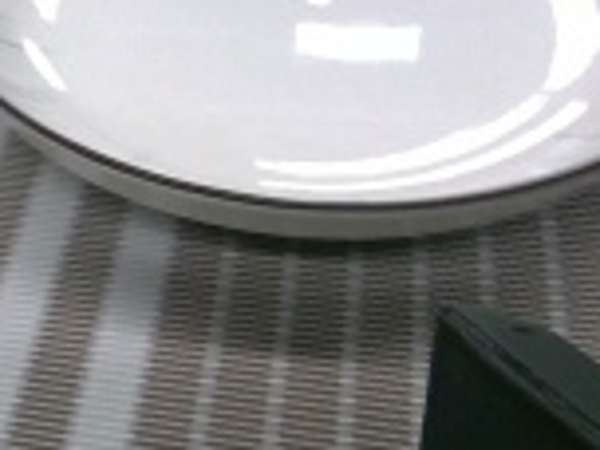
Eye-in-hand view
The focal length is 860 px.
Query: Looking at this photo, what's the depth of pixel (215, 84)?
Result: Approximately 8.3 in.
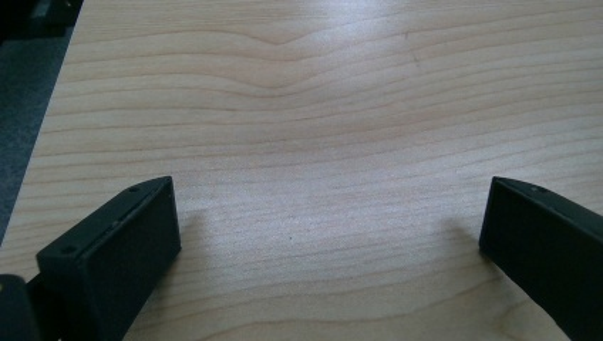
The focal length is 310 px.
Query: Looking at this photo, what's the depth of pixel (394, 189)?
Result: Approximately 4.1 in.
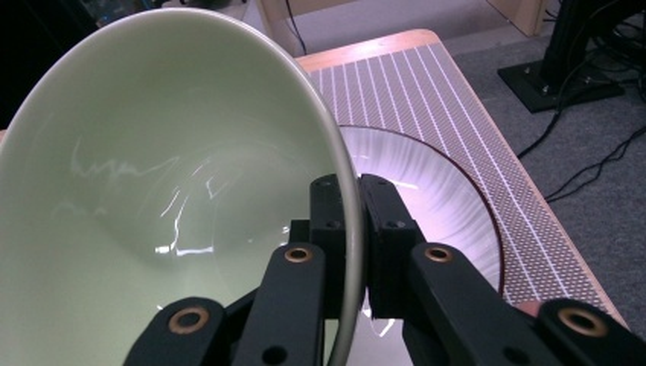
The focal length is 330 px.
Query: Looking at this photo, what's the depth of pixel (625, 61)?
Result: Approximately 48.1 in.
